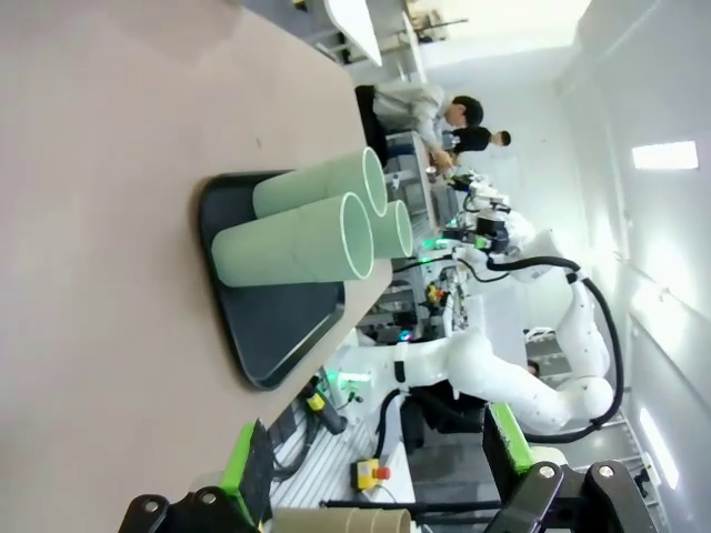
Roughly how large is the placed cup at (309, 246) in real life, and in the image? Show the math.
Real size ≈ 16.9 cm
Edge pixels: (216, 268), (371, 232)
Size in pixels = √((371 − 216)² + (268 − 232)²) = 159 px
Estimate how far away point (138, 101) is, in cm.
33.0
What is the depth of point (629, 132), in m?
3.018
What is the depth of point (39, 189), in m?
0.229
